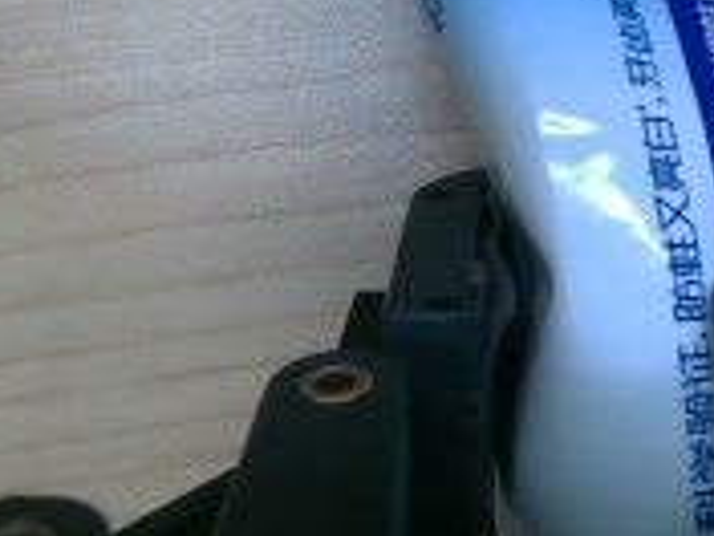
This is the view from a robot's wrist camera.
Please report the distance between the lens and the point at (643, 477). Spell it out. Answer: Eight centimetres
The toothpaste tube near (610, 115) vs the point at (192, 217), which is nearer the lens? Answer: The toothpaste tube near (610, 115)
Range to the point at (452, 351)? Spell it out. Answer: Eight centimetres
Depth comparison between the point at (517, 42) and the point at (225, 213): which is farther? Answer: The point at (225, 213)
